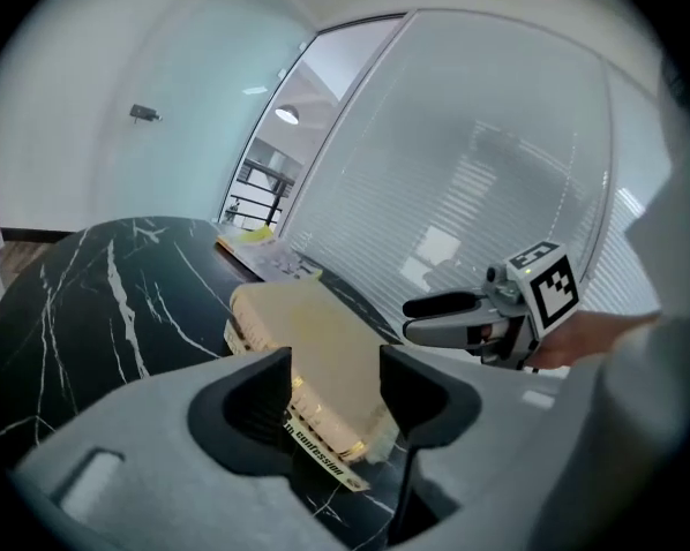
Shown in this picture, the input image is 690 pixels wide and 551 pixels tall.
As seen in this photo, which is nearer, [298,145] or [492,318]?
[492,318]

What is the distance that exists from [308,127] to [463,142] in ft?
8.27

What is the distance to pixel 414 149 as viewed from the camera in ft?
1.64

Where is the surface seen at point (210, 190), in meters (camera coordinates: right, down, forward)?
(-1.097, -0.686, 1.096)

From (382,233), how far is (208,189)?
4.717 feet

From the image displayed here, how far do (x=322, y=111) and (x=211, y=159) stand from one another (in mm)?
1868

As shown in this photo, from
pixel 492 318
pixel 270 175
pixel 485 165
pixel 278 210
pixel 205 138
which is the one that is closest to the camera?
pixel 492 318

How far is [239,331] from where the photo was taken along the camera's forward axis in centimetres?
18.8

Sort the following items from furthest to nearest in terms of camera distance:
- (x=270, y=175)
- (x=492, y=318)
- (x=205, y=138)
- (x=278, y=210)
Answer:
(x=278, y=210) → (x=270, y=175) → (x=205, y=138) → (x=492, y=318)

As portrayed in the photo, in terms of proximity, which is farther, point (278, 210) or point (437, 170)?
point (278, 210)

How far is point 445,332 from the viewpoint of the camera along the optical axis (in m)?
0.15

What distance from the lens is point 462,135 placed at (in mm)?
414

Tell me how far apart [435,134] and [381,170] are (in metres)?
0.23

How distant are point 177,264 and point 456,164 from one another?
782 mm

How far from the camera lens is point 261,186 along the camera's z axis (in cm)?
174.0

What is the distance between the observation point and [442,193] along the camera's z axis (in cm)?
47.5

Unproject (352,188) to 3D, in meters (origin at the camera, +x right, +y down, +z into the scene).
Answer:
(0.032, -0.340, 0.630)

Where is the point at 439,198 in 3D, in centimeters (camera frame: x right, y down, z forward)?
(29.9, -23.8, 48.3)

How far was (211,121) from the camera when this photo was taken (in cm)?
76.4

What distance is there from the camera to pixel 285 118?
190.6 cm

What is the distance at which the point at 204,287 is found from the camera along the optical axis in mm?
255

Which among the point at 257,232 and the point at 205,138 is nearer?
the point at 257,232

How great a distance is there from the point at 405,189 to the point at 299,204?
485 millimetres
